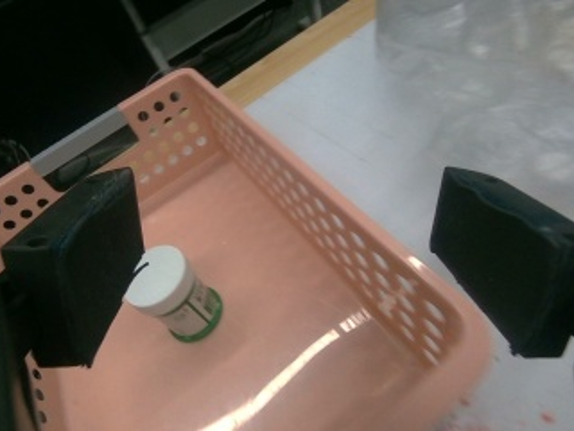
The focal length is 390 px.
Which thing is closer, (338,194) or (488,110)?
(338,194)

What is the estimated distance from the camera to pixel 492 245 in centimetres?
8.5

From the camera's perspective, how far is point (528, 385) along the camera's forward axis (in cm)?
18.7

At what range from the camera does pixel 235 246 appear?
285 mm

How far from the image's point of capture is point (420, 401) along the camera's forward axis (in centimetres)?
12.0

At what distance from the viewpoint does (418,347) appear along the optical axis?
18.9cm

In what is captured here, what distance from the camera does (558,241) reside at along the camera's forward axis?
70mm

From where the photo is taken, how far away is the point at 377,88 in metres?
0.356

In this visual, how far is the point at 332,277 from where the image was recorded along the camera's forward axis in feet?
0.810

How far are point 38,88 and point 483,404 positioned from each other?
181.2 cm

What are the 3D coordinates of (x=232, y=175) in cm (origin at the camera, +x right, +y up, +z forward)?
(-4.8, 3.5, 33.5)

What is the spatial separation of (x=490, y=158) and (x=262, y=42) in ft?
6.171

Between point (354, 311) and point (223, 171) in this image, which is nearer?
point (354, 311)

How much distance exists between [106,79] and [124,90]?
8.0 centimetres

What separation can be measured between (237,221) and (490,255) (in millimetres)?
229

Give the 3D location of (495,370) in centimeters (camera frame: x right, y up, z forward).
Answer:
(10.2, -7.6, 19.4)

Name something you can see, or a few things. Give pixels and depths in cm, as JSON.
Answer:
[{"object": "jar", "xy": [169, 291], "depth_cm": 20.7}]

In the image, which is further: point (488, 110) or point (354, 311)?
point (488, 110)
